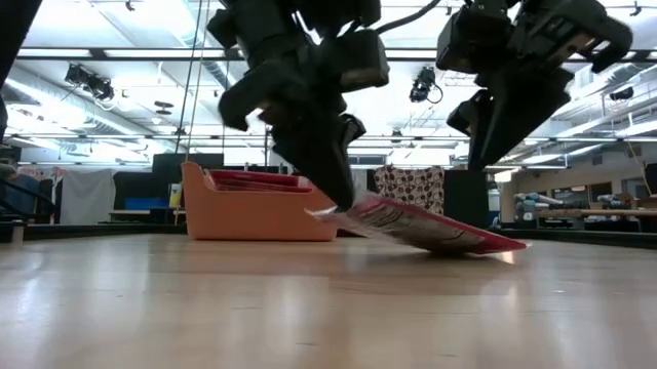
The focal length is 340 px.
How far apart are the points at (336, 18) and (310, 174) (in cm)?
14.3
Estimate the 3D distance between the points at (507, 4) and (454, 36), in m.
0.09
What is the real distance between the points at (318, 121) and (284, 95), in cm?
3.2
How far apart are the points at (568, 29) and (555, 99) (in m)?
0.06
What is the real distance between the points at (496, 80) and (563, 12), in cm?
6.7
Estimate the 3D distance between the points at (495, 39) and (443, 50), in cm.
4.3
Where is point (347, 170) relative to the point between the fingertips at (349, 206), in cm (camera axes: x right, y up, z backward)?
-0.1, 3.0, -0.8
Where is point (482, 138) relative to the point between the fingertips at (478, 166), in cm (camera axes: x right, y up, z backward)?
1.3, 2.7, -2.0
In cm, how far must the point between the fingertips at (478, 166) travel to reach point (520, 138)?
3.9
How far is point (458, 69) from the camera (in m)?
0.33
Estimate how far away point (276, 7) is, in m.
0.29
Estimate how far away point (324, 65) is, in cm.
26.3
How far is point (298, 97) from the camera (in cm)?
26.8
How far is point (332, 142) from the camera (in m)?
0.27
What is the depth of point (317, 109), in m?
0.25
